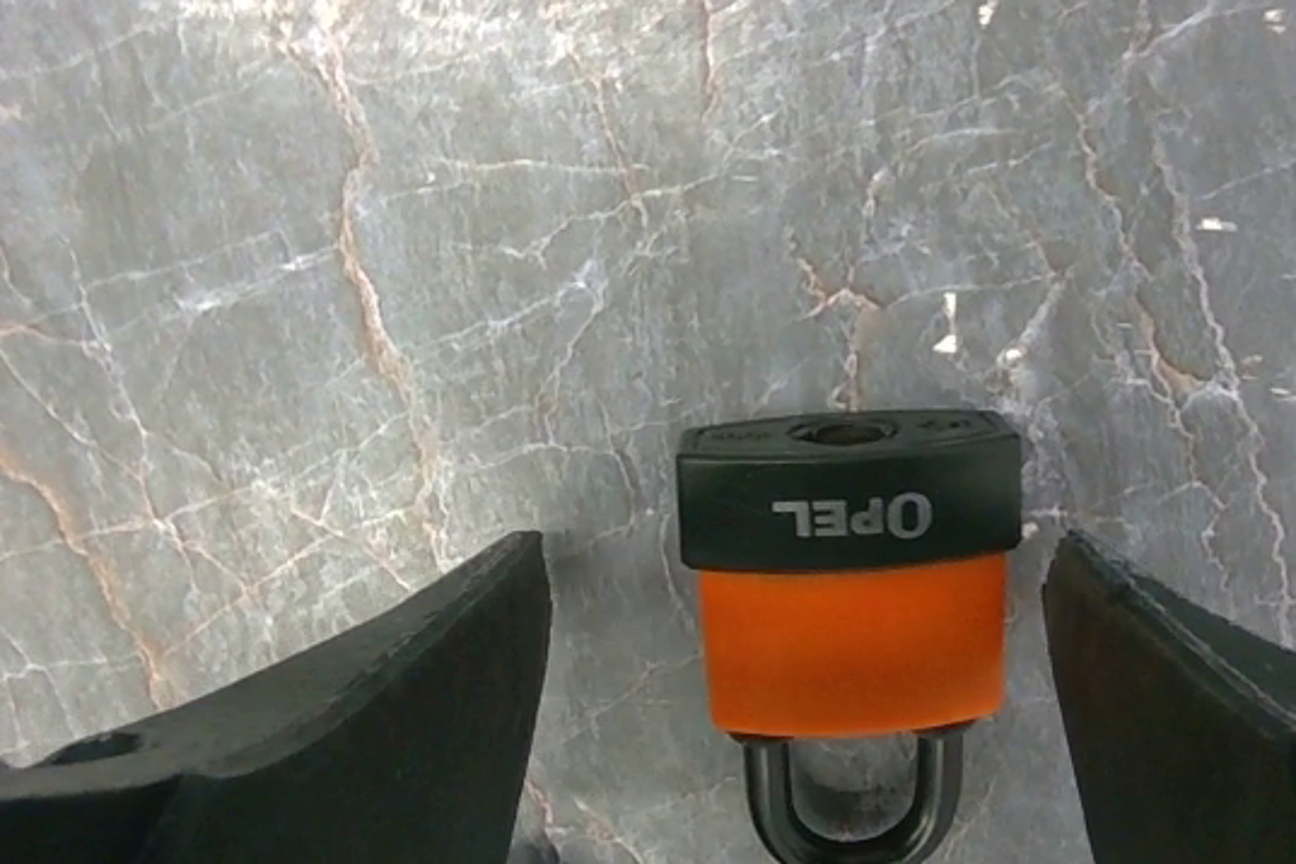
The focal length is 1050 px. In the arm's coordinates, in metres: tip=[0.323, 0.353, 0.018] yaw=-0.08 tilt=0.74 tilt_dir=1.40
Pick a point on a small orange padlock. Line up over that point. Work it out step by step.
Small orange padlock: at (845, 508)
Going straight down, the gripper lands at: (797, 550)
Gap right in the image ≈ 0.004 m
Gap up in the image ≈ 0.009 m
Image right, in the arm's axes = (cos(yaw), sin(yaw)) = (cos(-0.08), sin(-0.08)) = (0.997, -0.080)
Image up, in the arm's axes = (-sin(yaw), cos(yaw)) = (0.080, 0.997)
Move = gap right × image right + gap up × image up = 0.004 × (0.997, -0.080) + 0.009 × (0.080, 0.997) = (0.005, 0.009) m
Target = tip + move = (0.323, 0.353) + (0.005, 0.009) = (0.328, 0.362) m
Distance to move = √(0.005² + 0.009²) = 0.010 m
Lined up before the move (within 0.02 m)? 0.010 < 0.02, so yes
